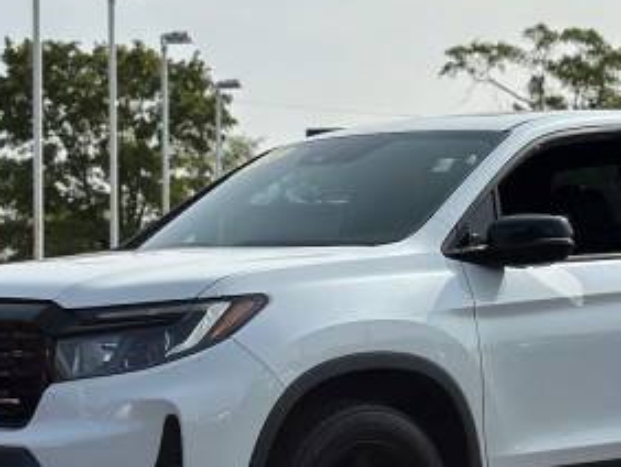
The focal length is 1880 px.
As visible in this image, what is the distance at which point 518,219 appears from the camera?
6635 mm

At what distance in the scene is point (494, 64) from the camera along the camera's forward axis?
72.1m

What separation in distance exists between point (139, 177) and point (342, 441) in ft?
203

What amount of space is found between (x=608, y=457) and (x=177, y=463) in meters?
1.90

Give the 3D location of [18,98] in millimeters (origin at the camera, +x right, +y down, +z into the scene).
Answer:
(-10356, -4811, 68173)

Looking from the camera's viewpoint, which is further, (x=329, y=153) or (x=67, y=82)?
(x=67, y=82)

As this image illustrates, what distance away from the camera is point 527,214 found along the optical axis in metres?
6.78

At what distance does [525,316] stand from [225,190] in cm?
163

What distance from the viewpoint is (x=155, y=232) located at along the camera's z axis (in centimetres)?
773

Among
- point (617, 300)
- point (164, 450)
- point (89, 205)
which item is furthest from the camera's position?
point (89, 205)

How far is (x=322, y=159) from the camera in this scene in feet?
25.1

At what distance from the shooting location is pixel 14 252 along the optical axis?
2623 inches

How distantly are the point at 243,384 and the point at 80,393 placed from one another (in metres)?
0.51

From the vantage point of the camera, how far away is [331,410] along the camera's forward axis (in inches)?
251

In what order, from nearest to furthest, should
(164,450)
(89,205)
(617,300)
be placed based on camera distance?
(164,450), (617,300), (89,205)

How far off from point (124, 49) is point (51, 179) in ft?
21.8

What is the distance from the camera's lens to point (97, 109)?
68.6 m

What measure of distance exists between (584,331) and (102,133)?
62583mm

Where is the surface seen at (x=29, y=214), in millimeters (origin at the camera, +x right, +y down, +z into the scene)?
(-9663, -633, 65919)

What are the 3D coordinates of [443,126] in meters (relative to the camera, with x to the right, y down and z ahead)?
(0.53, -0.43, 7.51)

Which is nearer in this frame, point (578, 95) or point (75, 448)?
point (75, 448)

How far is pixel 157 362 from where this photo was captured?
6034 millimetres
